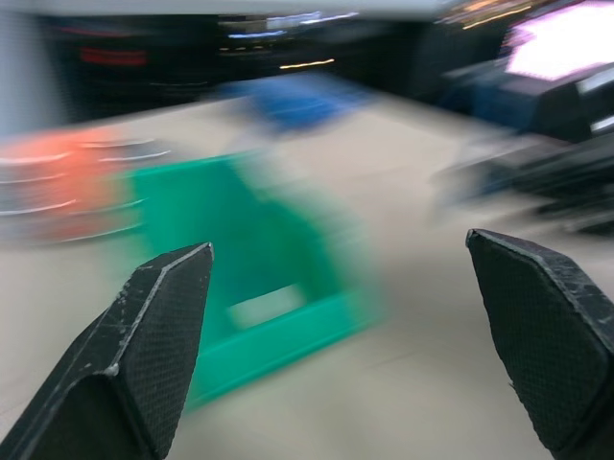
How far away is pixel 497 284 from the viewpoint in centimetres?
8.5

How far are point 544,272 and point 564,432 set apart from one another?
0.090 feet

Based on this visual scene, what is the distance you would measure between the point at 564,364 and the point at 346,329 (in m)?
0.177

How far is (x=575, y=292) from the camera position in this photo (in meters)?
0.066

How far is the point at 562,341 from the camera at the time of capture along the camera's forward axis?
0.211ft

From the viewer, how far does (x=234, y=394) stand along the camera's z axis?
20.6cm

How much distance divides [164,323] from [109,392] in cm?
1.6

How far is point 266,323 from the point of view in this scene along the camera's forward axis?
0.719 ft

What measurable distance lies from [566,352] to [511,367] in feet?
0.055

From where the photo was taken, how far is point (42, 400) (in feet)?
0.174

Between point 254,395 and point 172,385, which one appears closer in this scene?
point 172,385

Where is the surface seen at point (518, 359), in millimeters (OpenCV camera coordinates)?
(43, 26, 76)

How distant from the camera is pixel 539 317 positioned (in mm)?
70

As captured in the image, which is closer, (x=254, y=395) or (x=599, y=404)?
(x=599, y=404)

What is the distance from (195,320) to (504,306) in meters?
0.068

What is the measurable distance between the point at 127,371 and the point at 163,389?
0.50 inches

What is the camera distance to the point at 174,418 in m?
0.071

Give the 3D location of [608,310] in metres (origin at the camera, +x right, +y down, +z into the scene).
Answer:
(0.050, 0.013, 0.062)

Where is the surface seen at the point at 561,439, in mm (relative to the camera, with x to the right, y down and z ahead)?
(44, 36, 64)

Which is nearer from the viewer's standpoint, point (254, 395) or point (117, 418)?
point (117, 418)

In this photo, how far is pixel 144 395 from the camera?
0.061 m
